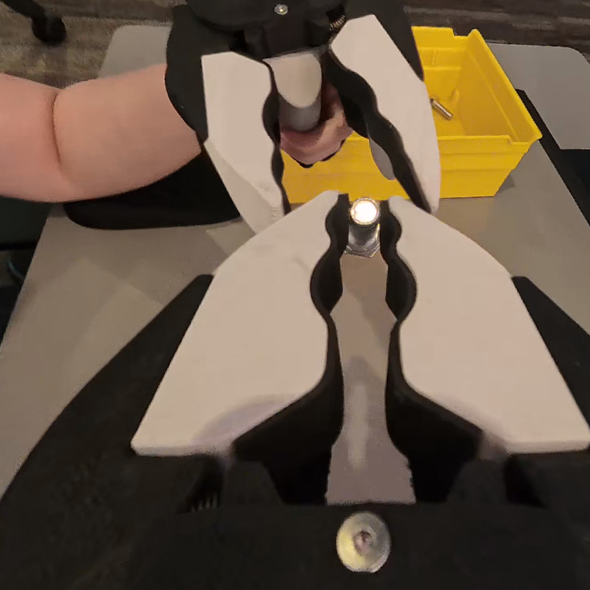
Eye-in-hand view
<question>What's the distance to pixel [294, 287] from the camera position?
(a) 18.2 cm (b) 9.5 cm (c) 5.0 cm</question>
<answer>b</answer>
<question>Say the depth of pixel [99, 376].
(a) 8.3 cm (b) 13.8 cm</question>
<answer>a</answer>
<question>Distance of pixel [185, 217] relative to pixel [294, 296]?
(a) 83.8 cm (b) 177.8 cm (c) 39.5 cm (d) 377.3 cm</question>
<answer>c</answer>
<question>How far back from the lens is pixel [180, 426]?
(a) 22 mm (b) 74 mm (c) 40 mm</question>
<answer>b</answer>
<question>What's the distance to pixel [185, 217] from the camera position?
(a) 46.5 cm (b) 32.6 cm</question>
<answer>a</answer>
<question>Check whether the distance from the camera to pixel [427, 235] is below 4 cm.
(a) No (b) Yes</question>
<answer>a</answer>
